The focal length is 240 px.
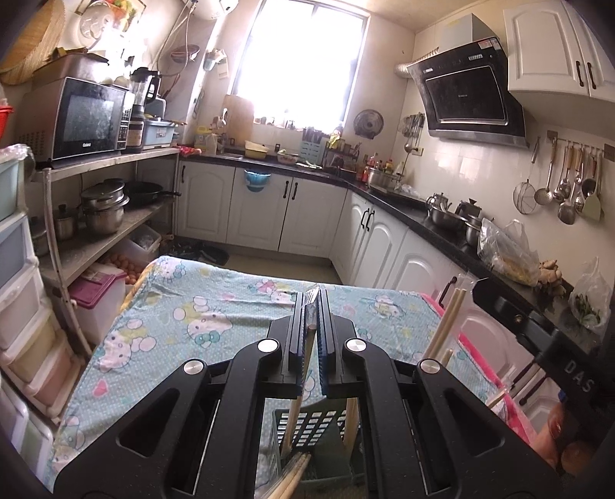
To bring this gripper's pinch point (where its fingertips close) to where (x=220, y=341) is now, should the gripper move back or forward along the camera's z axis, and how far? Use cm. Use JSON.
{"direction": "forward", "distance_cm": 22.8}

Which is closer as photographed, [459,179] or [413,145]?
[459,179]

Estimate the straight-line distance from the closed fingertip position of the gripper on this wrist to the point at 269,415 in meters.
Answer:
0.237

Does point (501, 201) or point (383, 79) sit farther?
point (383, 79)

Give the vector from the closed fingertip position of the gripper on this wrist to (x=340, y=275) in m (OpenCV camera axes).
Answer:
(0.237, 0.179, 1.524)

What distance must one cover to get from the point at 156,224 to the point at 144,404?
1725 mm

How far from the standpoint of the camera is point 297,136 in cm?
201.6

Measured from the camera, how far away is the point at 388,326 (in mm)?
498

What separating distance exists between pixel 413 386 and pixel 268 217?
1.685 m

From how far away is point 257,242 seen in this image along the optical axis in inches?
70.05

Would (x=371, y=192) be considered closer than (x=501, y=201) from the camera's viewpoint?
No

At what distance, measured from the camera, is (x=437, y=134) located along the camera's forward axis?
1407 mm

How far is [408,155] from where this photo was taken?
1.873m

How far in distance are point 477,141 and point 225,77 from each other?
207.9 cm

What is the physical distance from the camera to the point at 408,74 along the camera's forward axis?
5.508ft

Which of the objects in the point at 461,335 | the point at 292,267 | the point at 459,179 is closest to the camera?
the point at 461,335

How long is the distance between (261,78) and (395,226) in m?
1.872

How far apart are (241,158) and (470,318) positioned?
1.679 m

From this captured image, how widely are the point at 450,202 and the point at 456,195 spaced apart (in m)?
0.145

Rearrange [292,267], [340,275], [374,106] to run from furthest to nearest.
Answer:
[374,106] > [292,267] > [340,275]

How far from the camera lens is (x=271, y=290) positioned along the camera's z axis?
53.5 cm

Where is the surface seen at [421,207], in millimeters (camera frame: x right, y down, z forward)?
(668, -222, 1258)

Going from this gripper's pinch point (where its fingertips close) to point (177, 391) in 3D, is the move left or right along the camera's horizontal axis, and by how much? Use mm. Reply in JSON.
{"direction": "left", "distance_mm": 39}

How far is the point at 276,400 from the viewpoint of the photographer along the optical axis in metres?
0.282

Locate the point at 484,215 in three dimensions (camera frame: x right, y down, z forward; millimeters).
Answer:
(998, -165, 1059)

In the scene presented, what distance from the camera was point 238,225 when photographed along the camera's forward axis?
1.698 meters

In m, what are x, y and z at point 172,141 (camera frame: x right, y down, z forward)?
(-0.944, -0.729, 1.359)
